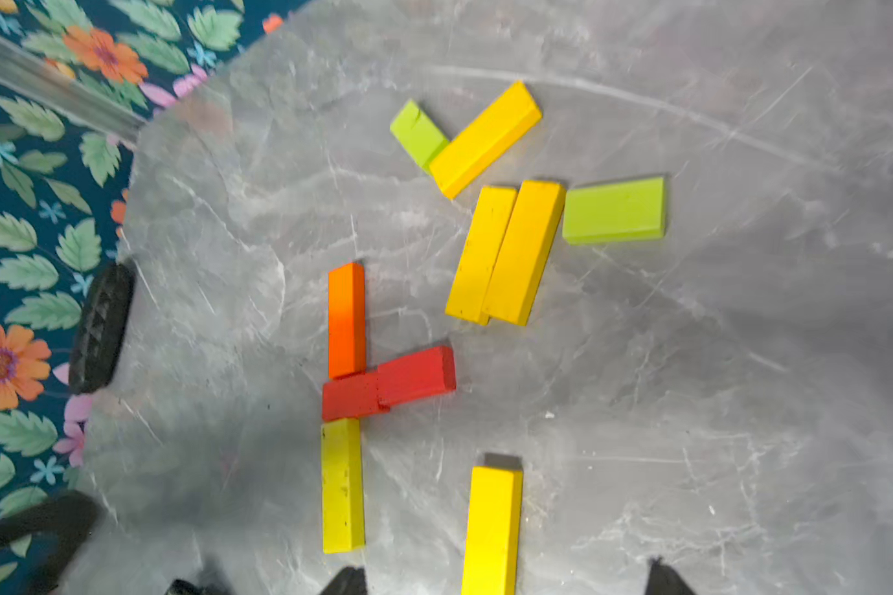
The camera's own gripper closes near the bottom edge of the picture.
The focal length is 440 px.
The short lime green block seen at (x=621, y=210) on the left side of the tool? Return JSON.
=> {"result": false}
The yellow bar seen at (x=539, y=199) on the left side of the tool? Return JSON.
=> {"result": false}
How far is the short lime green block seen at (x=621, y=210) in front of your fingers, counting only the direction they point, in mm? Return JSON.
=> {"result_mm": 204}
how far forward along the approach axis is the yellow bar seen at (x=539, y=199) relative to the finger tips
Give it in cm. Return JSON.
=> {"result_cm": 23.5}
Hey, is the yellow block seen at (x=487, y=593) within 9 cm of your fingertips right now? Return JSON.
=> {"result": false}
